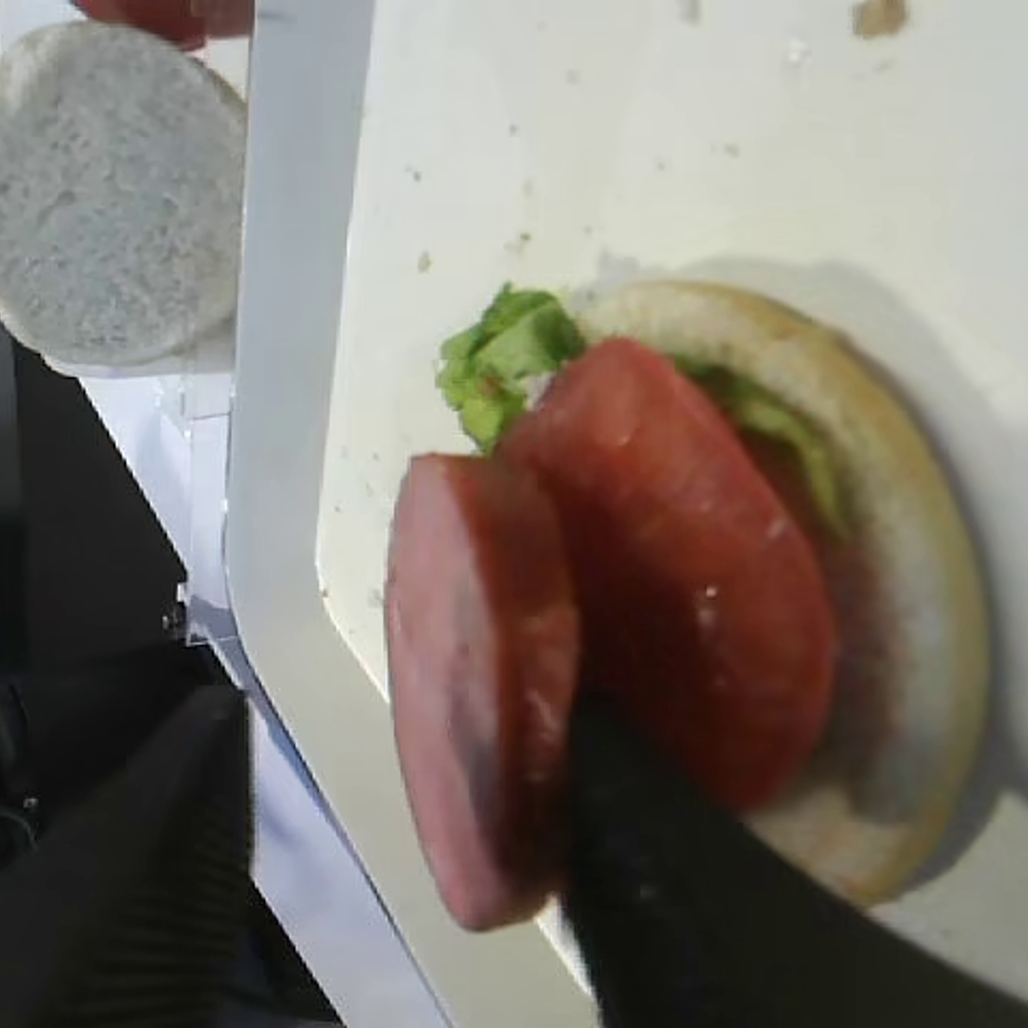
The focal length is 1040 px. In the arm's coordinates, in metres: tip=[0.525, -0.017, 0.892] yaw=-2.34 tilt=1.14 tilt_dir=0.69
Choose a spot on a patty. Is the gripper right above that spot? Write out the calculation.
Patty: at (485, 709)
Spot straight below the gripper: (449, 759)
Error right in the image: about 0.010 m
Error up in the image: about 0.011 m
Image right, in the arm's axes = (cos(yaw), sin(yaw)) = (cos(-2.34), sin(-2.34)) = (-0.696, -0.718)
Image up, in the arm's axes = (-sin(yaw), cos(yaw)) = (0.718, -0.696)
Move = error right * image right + error up * image up = 0.010 * (-0.696, -0.718) + 0.011 * (0.718, -0.696) = (0.001, -0.015) m
Goal = tip + move = (0.525, -0.017) + (0.001, -0.015) = (0.526, -0.032) m
Length of the move = sqrt(0.001^2 + (-0.015)^2) = 0.015 m
Lined up (within 0.02 m)? 0.015 < 0.02, so yes
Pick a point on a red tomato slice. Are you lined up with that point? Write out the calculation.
Red tomato slice: at (679, 581)
Spot straight below the gripper: (449, 759)
Error right in the image: about 0.004 m
Error up in the image: about 0.019 m
Image right, in the arm's axes = (cos(yaw), sin(yaw)) = (cos(-2.34), sin(-2.34)) = (-0.696, -0.718)
Image up, in the arm's axes = (-sin(yaw), cos(yaw)) = (0.718, -0.696)
Move = error right * image right + error up * image up = 0.004 * (-0.696, -0.718) + 0.019 * (0.718, -0.696) = (0.011, -0.016) m
Goal = tip + move = (0.525, -0.017) + (0.011, -0.016) = (0.536, -0.033) m
Length of the move = sqrt(0.011^2 + (-0.016)^2) = 0.019 m
Lined up (within 0.02 m)? 0.019 < 0.02, so yes
